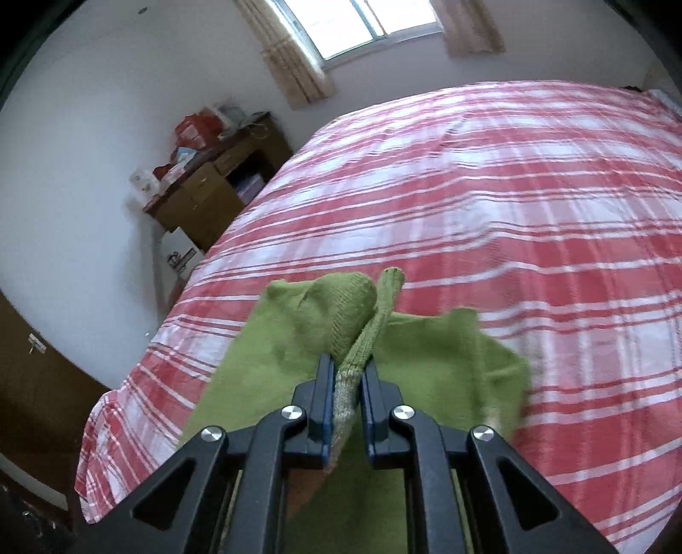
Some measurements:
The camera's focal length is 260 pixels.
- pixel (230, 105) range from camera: 1.75 m
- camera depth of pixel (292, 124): 1.87 m
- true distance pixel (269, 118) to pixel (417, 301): 2.28 m
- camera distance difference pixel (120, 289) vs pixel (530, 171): 1.07 m
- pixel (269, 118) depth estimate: 1.80 m
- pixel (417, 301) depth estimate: 0.23 m
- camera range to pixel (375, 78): 1.40 m
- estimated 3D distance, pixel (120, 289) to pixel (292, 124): 1.88 m
